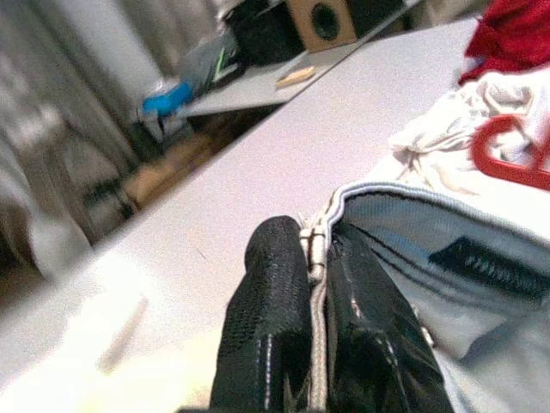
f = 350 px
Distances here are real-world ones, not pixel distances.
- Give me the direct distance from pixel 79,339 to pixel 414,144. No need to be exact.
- 51 centimetres
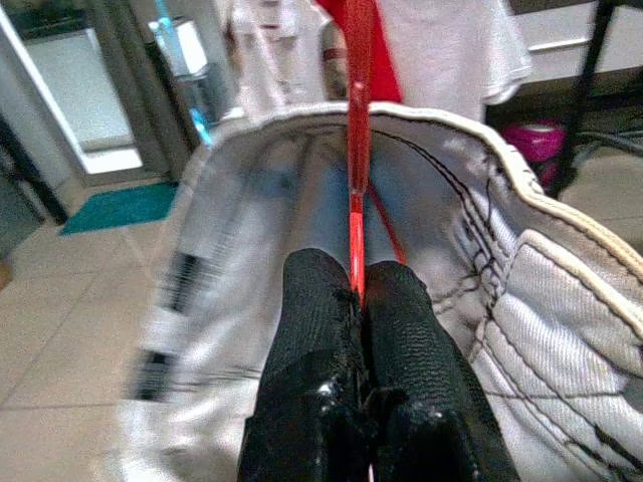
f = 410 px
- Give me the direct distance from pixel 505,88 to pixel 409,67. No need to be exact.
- 18 centimetres
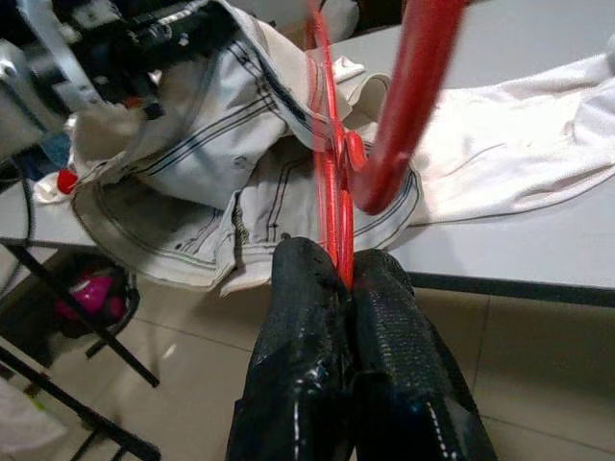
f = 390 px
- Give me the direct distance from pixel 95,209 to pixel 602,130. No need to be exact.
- 45 centimetres
